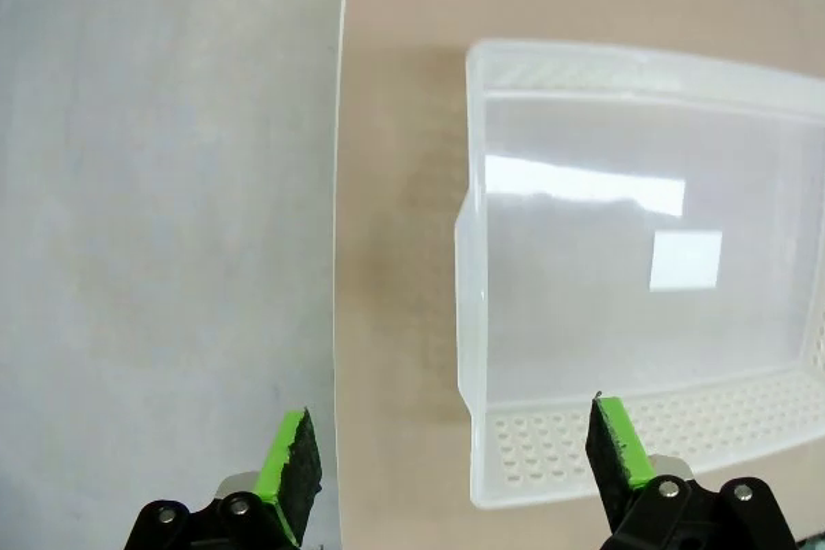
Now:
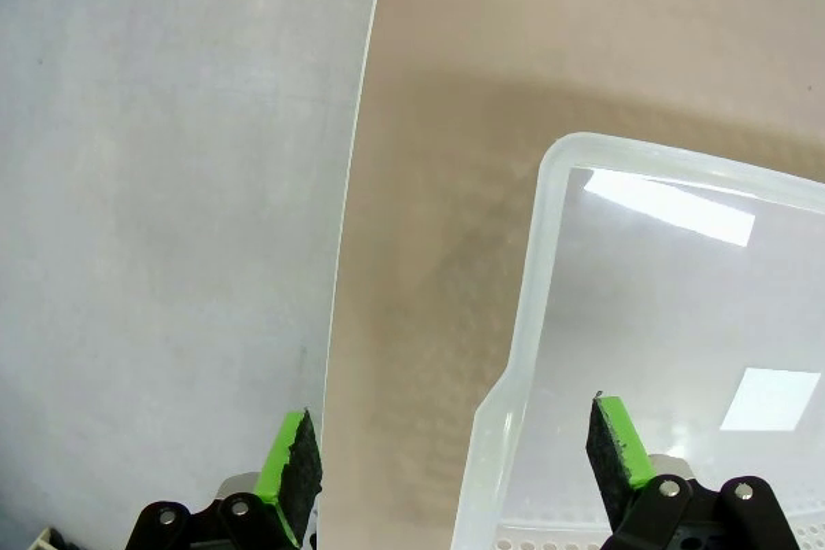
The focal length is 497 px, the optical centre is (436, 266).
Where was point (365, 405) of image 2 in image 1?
[367, 312]
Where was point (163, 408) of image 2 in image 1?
[150, 469]
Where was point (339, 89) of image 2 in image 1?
[278, 132]
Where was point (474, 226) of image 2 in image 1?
[430, 152]
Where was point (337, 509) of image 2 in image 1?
[355, 426]
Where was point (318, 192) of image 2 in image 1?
[271, 231]
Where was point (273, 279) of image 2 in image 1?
[239, 321]
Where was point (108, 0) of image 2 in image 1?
[50, 74]
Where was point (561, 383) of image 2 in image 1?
[514, 263]
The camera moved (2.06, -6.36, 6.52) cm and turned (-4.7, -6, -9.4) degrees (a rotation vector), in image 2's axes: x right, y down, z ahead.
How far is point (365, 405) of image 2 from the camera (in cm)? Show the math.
Same point in image 1: (367, 312)
Lens distortion: small
Without the rotation = (367, 312) rotated by (4.7, 6, 9.4) degrees = (416, 264)
Parallax in y = 264 - 405 = -141 px
Pixels from centre = 264 - 266 = -2 px
Depth = (focal length · move down - pixels from centre · move ahead) / parallax = (497 · (-6.36) - (-2) · 6.52) / (-141) = (-3160.92 - (-13.04)) / (-141) = -3147.88 / (-141) = 22.3 cm
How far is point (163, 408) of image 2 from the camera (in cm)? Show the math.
Same point in image 1: (150, 469)
Lens distortion: too large to triangulate
Estimated depth ≈ 138.1 cm
